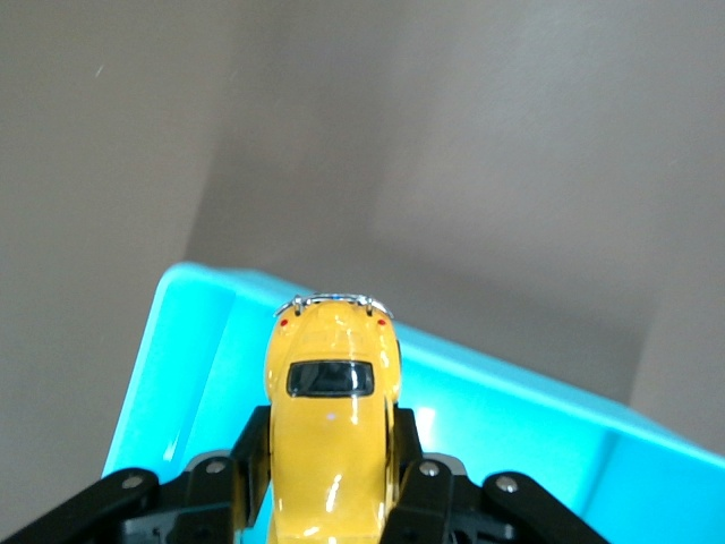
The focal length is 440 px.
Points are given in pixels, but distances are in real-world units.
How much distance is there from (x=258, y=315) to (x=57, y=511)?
223mm

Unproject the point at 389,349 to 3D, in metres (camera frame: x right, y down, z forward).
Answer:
(0.008, 0.024, 0.141)

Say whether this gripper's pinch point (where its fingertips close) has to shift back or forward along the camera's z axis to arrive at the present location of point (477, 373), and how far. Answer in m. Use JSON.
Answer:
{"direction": "forward", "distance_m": 0.049}

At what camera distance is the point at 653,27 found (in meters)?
0.288

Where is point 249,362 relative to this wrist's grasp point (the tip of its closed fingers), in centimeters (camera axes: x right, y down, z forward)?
(-7.4, 0.5, 15.8)

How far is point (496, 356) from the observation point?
31.4cm

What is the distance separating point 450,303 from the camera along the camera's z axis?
1.022 ft

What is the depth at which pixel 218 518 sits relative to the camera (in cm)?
9.0

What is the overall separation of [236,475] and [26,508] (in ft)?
1.133

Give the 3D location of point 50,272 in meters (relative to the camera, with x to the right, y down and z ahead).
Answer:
(-0.232, -0.001, 0.320)

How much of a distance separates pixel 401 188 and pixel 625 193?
0.505 ft

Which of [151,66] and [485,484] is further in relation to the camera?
[151,66]

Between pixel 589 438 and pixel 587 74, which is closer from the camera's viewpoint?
pixel 587 74

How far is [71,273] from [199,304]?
5.21 inches

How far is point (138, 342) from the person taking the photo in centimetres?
32.3

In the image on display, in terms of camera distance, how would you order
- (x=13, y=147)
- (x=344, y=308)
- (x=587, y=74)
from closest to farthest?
(x=344, y=308), (x=587, y=74), (x=13, y=147)

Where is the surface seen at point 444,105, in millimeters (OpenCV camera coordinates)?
(54, -115, 298)

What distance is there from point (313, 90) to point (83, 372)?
0.268m

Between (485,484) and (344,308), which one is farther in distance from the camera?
(344,308)

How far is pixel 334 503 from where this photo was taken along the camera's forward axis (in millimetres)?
124

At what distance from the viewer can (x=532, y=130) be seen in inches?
11.71

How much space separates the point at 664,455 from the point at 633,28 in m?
0.277

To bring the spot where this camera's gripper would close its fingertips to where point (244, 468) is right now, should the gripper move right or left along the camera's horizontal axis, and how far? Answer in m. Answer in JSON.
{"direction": "left", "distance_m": 0.023}

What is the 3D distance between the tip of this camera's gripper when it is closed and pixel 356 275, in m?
0.159

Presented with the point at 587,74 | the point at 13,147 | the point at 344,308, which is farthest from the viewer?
the point at 13,147

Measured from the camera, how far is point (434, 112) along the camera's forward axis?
0.299 meters

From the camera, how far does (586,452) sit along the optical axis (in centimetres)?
31.8
